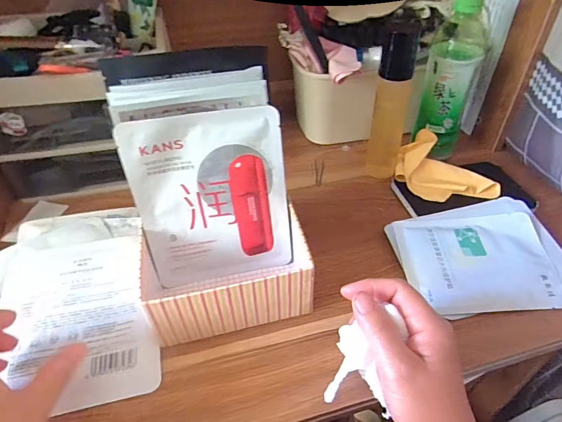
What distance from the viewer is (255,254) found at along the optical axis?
39.3 cm

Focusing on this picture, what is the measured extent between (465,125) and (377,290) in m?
0.418

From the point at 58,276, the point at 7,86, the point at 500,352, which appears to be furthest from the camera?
the point at 7,86

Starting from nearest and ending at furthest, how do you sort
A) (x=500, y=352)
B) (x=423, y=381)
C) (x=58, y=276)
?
(x=423, y=381) < (x=500, y=352) < (x=58, y=276)

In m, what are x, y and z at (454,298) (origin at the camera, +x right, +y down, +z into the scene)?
(0.172, 0.087, 0.359)

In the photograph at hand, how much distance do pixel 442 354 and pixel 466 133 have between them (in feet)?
1.462

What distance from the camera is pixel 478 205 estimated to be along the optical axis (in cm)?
44.5

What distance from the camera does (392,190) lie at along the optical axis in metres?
0.489

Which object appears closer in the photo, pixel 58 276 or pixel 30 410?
pixel 30 410

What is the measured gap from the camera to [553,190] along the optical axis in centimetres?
47.4

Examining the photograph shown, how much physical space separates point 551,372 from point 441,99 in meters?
0.486

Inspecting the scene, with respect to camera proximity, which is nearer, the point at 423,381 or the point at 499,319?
the point at 423,381

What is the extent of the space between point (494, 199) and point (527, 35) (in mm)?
209

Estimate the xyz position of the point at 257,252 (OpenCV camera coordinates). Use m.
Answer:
(-0.023, 0.043, 0.393)

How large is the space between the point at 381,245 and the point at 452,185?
0.137m

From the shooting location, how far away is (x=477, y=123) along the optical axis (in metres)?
0.570

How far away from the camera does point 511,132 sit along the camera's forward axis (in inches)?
20.48

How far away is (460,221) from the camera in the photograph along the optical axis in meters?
0.425

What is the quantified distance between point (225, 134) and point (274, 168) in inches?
2.09

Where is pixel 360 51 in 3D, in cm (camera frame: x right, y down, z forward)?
(10.9, -21.6, 51.9)

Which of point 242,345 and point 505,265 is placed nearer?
point 242,345

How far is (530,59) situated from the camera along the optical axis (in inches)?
18.29

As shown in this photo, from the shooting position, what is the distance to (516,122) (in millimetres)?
506
